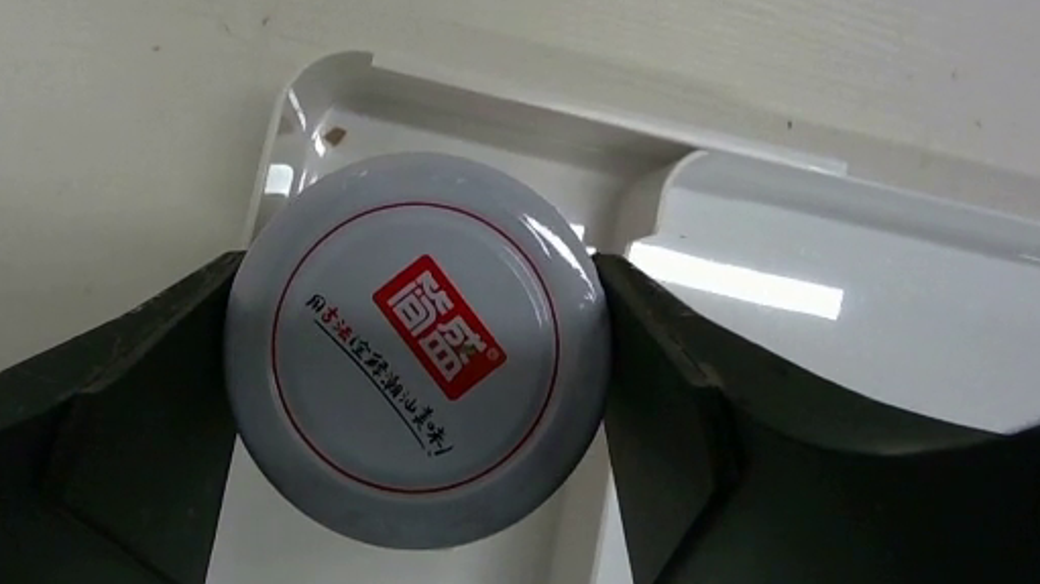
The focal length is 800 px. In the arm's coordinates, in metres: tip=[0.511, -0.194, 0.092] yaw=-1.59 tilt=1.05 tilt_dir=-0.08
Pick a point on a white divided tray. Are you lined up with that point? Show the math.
White divided tray: pixel (961, 314)
Going straight down, the gripper lands at: (421, 272)
Offset right in the image ≈ 0.160 m
Offset up in the image ≈ -0.009 m
Image right, in the arm's axes = (cos(yaw), sin(yaw)) = (cos(-1.59), sin(-1.59)) = (-0.019, -1.000)
Image up, in the arm's axes = (-sin(yaw), cos(yaw)) = (1.000, -0.019)
Move = offset right × image right + offset up × image up = 0.160 × (-0.019, -1.000) + (-0.009) × (1.000, -0.019) = (-0.012, -0.160) m
Target = tip + move = (0.511, -0.194) + (-0.012, -0.160) = (0.499, -0.354) m
Length of the move = √((-0.012)² + (-0.160)²) = 0.160 m
Lined up (within 0.02 m)? 0.160 ≥ 0.02, so no
